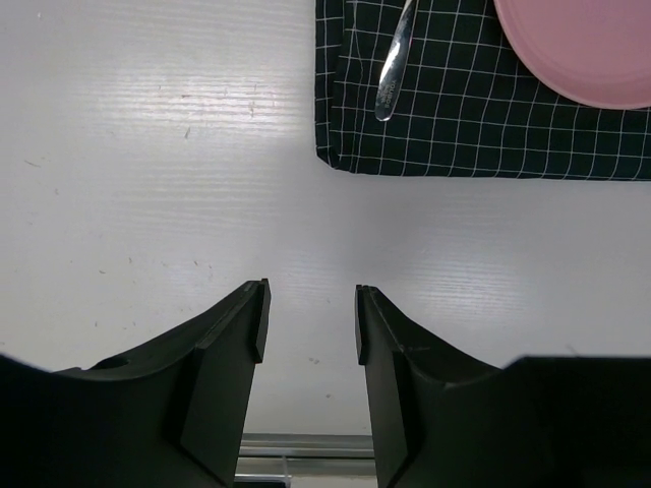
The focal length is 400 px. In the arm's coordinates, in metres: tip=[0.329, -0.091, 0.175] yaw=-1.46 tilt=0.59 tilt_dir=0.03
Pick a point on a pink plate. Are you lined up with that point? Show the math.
Pink plate: at (586, 48)
Spot straight below the gripper: (307, 207)
Gap right in the picture ≈ 0.189 m
Gap up in the picture ≈ 0.112 m
Picture right, in the arm's axes = (cos(yaw), sin(yaw)) = (cos(-1.46), sin(-1.46)) = (0.111, -0.994)
Picture up, in the arm's axes = (-sin(yaw), cos(yaw)) = (0.994, 0.111)
Move = gap right · picture right + gap up · picture up = 0.189 · (0.111, -0.994) + 0.112 · (0.994, 0.111) = (0.132, -0.175) m
Target = tip + move = (0.329, -0.091) + (0.132, -0.175) = (0.461, -0.266) m
Distance to move = √(0.132² + (-0.175)²) = 0.219 m
Lined up (within 0.02 m)? 0.219 ≥ 0.02, so no
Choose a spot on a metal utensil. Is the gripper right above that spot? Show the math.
Metal utensil: at (392, 75)
Spot straight below the gripper: (307, 207)
Gap right in the picture ≈ 0.059 m
Gap up in the picture ≈ 0.093 m
Picture right, in the arm's axes = (cos(yaw), sin(yaw)) = (cos(-1.46), sin(-1.46)) = (0.111, -0.994)
Picture up, in the arm's axes = (-sin(yaw), cos(yaw)) = (0.994, 0.111)
Move = gap right · picture right + gap up · picture up = 0.059 · (0.111, -0.994) + 0.093 · (0.994, 0.111) = (0.099, -0.048) m
Target = tip + move = (0.329, -0.091) + (0.099, -0.048) = (0.428, -0.139) m
Distance to move = √(0.099² + (-0.048)²) = 0.110 m
Lined up (within 0.02 m)? 0.110 ≥ 0.02, so no
